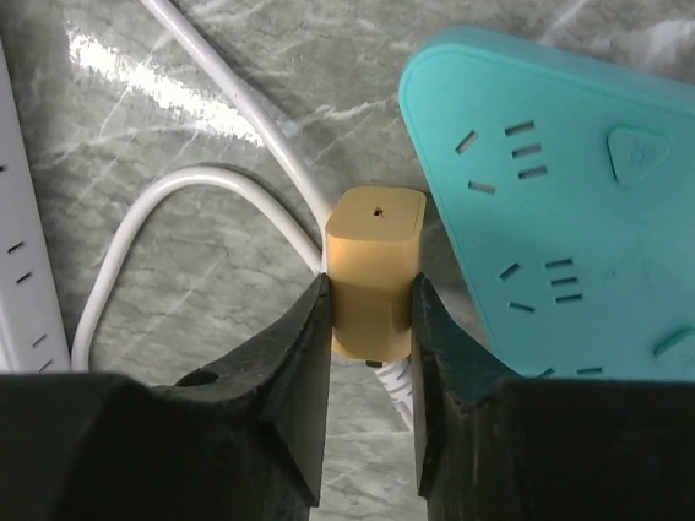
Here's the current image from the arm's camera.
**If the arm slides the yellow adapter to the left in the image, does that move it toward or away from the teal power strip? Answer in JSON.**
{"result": "away from"}

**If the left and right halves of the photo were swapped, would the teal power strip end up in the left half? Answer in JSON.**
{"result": "yes"}

